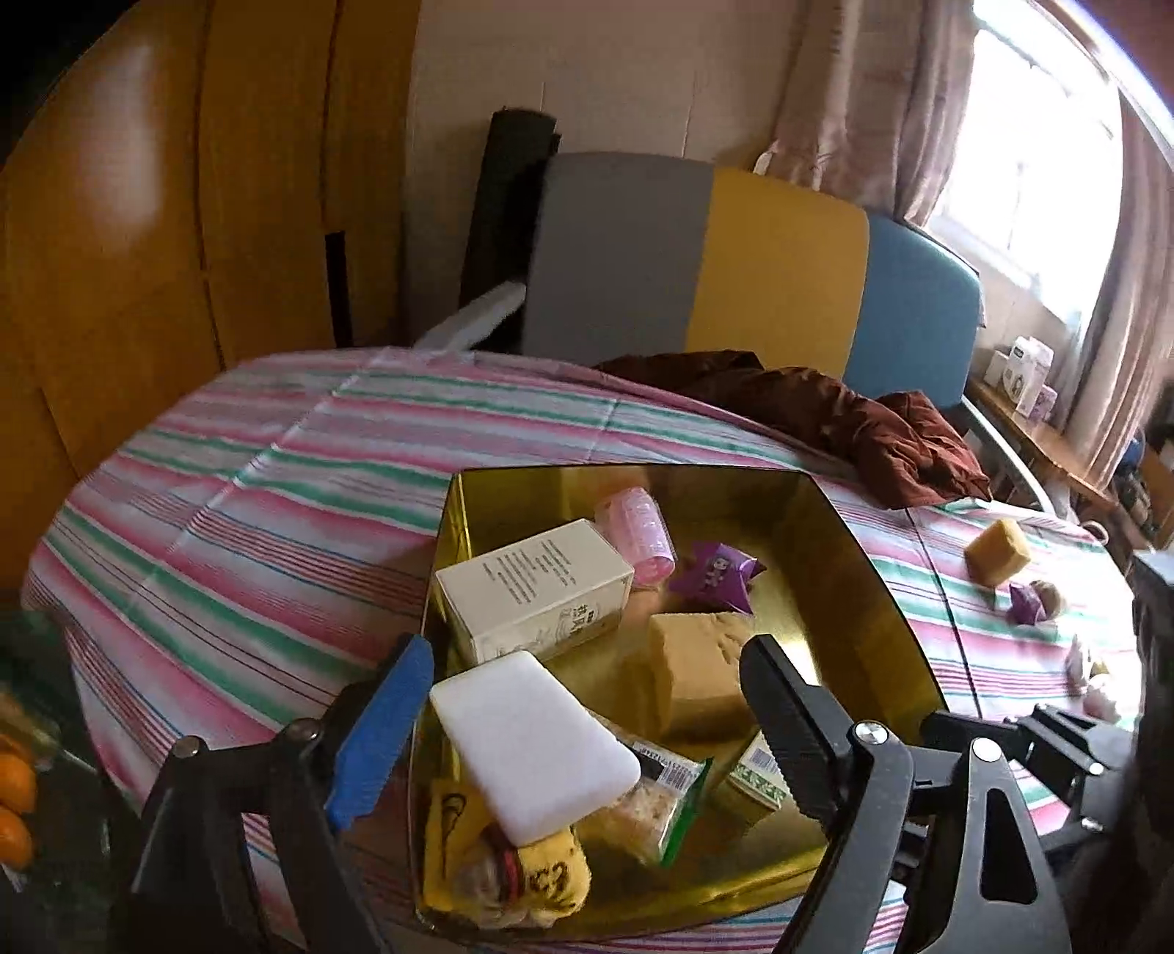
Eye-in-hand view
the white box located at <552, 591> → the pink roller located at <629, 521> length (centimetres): 9.5
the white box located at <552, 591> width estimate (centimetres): 6.5
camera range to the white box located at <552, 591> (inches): 9.0
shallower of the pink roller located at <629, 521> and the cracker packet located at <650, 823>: cracker packet
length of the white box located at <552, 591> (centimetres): 10.1
